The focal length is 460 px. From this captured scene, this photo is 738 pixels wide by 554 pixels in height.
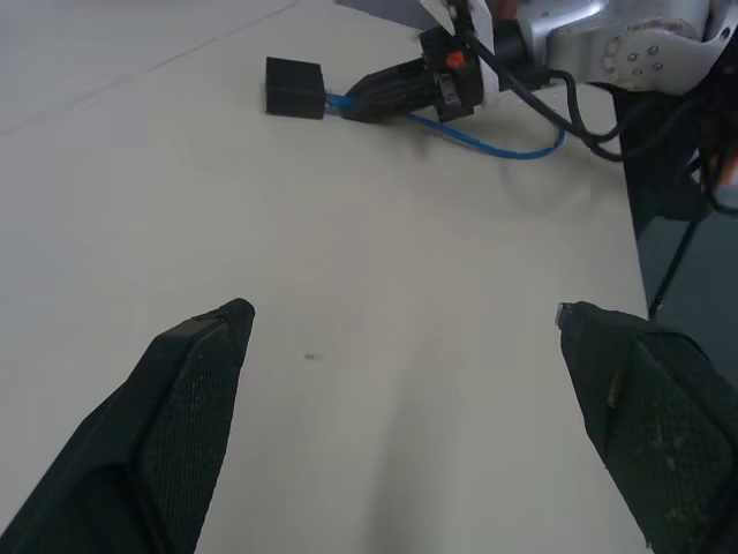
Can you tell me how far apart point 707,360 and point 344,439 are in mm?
133

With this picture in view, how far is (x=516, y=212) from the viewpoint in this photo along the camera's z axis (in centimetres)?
31.4

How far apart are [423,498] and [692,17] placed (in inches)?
12.69

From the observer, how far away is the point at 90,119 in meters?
0.281

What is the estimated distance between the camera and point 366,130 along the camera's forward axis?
342 mm

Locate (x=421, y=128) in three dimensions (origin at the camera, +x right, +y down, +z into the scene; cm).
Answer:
(4.2, -12.0, 36.2)

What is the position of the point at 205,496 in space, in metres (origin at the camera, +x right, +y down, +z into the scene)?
(-0.027, 0.036, 0.075)

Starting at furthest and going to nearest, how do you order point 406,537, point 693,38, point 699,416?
point 693,38 → point 406,537 → point 699,416

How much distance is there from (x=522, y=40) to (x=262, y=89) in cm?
19.3

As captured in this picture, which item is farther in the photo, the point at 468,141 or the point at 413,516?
the point at 468,141

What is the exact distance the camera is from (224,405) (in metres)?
0.085

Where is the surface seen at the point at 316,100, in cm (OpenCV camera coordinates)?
(-3.8, -12.7, 32.5)

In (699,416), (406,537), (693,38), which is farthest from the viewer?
(693,38)

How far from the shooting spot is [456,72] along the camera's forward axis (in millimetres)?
294

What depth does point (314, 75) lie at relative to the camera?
1.113 feet

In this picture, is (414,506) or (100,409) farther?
(414,506)

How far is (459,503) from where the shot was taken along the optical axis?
0.170 metres

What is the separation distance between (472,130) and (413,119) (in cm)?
5.2

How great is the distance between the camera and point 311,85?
328 millimetres

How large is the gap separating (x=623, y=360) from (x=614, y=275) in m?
0.246

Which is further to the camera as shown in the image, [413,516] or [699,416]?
[413,516]

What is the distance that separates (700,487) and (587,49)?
31.7 cm

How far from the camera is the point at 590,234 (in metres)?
0.316
